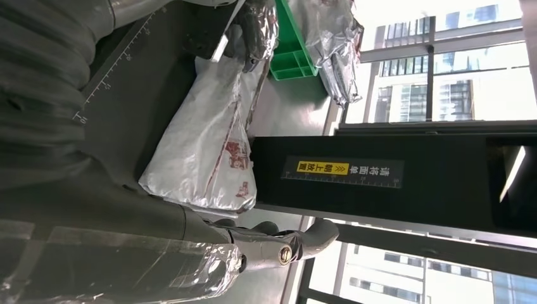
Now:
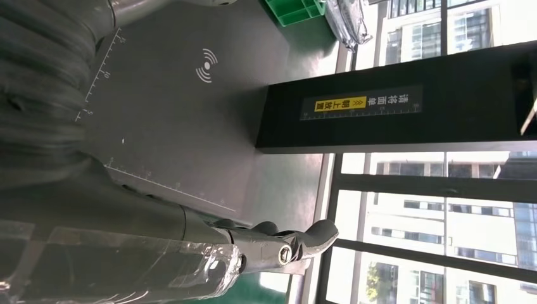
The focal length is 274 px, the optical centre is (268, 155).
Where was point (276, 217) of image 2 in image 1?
[247, 273]
